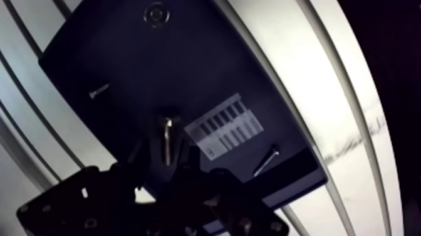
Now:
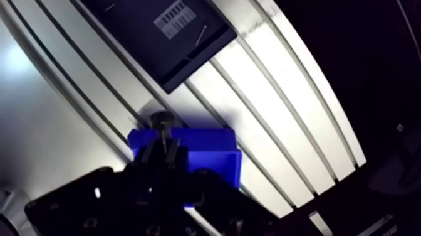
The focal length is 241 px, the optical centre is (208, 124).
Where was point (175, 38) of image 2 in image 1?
[220, 159]
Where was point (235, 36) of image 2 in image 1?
[325, 182]
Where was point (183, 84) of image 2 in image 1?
hidden
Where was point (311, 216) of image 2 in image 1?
out of view
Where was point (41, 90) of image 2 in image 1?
[17, 176]
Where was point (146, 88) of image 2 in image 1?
hidden
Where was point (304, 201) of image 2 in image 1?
out of view
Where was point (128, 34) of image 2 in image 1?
[138, 140]
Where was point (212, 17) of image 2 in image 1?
[290, 135]
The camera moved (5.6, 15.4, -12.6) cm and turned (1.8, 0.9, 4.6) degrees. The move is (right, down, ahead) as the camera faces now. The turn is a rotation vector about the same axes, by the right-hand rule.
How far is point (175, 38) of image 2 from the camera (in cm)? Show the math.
Same point in image 1: (220, 159)
Lens distortion: too large to triangulate
Depth by eye ≈ 31.8 cm
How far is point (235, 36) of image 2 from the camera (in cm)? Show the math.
Same point in image 1: (325, 182)
Lens distortion: too large to triangulate
Depth by eye ≈ 29.1 cm
